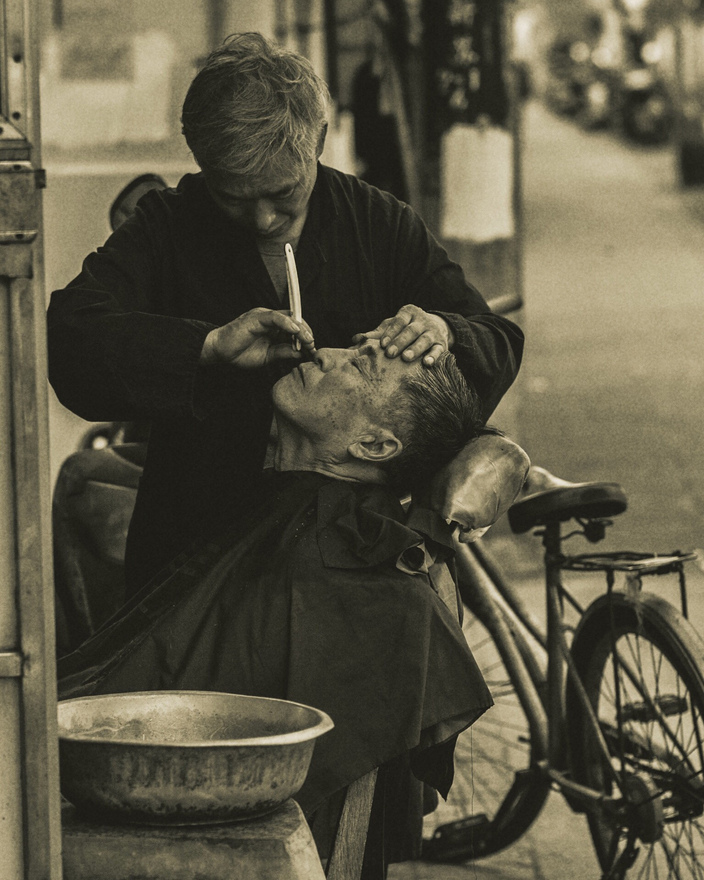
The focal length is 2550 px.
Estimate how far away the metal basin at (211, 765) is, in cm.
369.8
